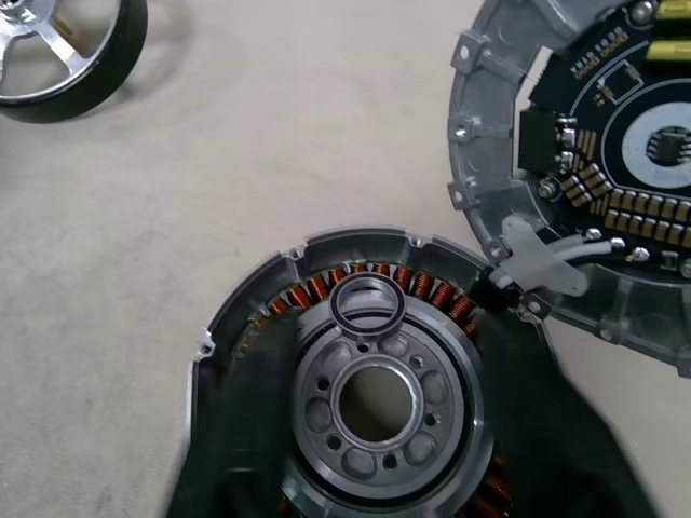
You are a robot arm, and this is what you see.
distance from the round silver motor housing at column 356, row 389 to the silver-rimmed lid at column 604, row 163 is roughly 71 millimeters
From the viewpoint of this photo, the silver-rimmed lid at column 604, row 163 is 81 millimeters away.
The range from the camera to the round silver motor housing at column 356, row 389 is 102 millimeters.
